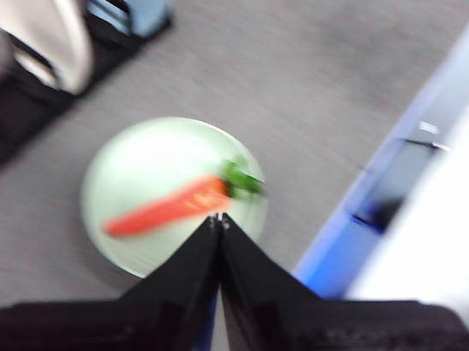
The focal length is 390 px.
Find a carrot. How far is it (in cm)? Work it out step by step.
Location: (204, 196)
Opposite edges: (105, 223), (226, 189)
Span in pixels = √((226 − 105)² + (223 − 189)²) = 126 px
Real span ≈ 14.5 cm
Depth = focal length × real span ÷ span in pixels = 390 × 14.5 ÷ 126 = 44.9 cm
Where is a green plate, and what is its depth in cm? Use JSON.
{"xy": [158, 155], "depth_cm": 49.6}
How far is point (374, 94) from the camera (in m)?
0.55
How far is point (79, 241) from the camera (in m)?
0.45
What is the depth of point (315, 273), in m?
0.42
